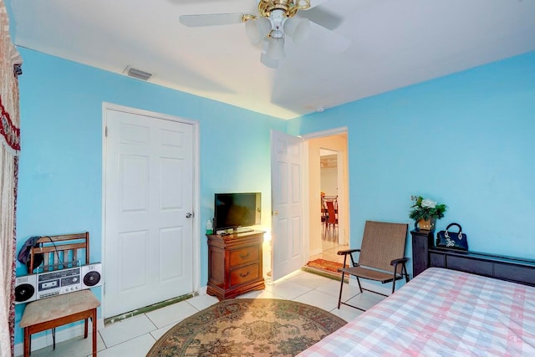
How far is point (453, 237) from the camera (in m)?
2.525
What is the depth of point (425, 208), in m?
2.645
